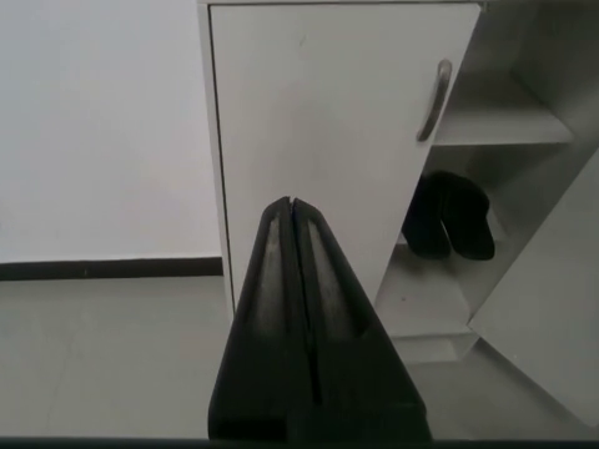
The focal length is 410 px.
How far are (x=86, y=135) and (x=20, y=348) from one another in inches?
19.53

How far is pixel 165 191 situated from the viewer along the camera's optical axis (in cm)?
78.6

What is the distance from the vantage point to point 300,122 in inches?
16.24

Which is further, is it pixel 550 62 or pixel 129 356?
pixel 129 356

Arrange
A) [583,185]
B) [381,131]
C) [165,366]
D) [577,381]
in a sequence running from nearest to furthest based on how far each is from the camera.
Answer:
[381,131]
[583,185]
[577,381]
[165,366]

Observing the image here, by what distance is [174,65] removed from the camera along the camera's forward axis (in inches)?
24.30

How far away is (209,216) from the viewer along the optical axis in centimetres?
84.3

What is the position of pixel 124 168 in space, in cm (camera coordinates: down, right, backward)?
(-10.4, -32.8, -73.6)

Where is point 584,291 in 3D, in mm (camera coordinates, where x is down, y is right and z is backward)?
(92, 388, -602)

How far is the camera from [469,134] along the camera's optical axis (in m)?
0.549

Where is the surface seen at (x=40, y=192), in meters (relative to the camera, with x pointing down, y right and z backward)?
(-0.063, -0.505, -0.749)

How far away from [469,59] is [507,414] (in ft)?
2.189

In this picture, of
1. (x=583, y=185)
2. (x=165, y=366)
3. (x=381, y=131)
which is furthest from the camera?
(x=165, y=366)

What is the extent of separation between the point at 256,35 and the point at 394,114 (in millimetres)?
159

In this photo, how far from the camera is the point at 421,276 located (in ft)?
2.880

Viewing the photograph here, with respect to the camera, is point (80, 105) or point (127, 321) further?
point (127, 321)

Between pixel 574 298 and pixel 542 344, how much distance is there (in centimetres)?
11.6

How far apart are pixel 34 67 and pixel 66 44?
69 mm

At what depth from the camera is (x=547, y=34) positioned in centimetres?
61.6

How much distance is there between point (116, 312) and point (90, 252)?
148mm

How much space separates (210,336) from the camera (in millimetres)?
873

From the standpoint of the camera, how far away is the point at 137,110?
66.0cm

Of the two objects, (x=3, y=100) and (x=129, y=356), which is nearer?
(x=3, y=100)
